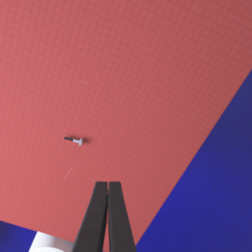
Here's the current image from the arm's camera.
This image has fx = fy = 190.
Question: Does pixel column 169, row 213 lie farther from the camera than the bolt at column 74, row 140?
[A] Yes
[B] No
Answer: [A]

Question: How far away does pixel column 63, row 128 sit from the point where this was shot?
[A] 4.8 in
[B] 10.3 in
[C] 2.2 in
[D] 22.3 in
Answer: [B]

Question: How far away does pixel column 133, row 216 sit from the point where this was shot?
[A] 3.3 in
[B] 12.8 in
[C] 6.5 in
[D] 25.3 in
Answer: [B]

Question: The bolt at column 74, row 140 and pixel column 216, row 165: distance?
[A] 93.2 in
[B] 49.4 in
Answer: [B]

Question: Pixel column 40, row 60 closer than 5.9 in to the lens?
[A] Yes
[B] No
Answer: [B]

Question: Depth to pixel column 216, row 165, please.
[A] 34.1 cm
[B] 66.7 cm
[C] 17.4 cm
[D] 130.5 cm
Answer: [D]

